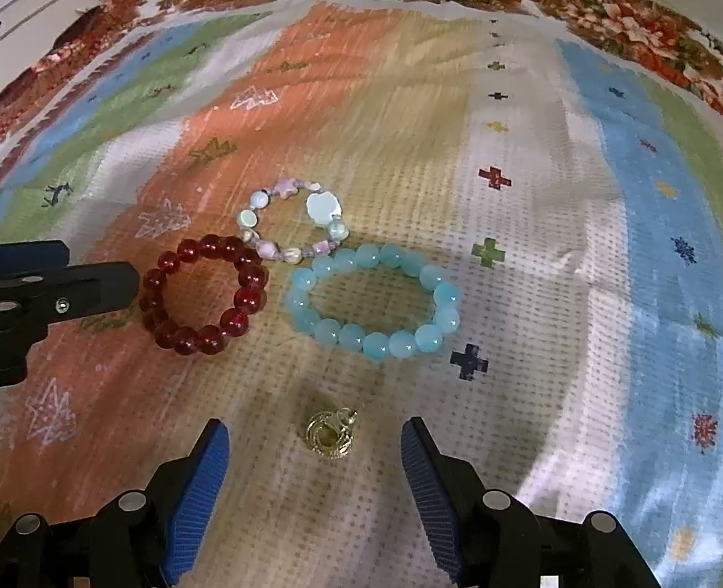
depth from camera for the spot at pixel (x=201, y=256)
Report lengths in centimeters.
19.2 cm

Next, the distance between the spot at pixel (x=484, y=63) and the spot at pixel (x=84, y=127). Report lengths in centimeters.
41.5 cm

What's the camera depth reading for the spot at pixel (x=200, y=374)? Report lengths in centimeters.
15.7 cm

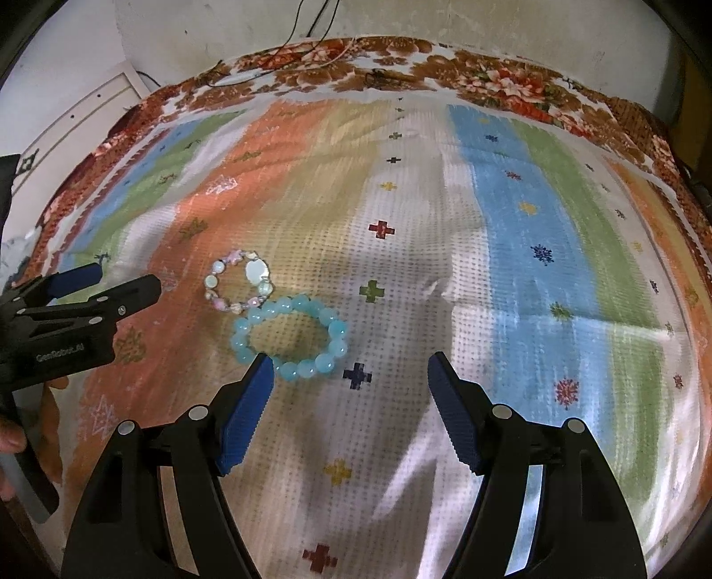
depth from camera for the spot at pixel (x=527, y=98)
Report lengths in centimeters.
40.9 cm

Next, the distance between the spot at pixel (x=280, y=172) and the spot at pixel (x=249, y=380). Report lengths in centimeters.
25.4 cm

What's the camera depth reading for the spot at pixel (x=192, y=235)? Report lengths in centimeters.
23.6 cm

